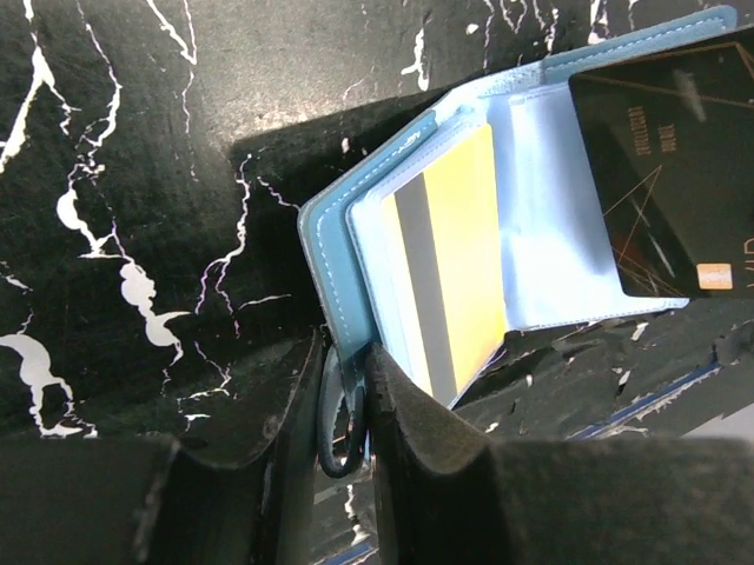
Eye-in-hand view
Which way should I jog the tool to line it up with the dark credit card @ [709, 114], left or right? Right
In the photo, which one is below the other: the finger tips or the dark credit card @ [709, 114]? The finger tips
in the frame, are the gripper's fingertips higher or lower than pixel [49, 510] Higher
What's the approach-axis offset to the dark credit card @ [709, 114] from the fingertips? 1.3 inches
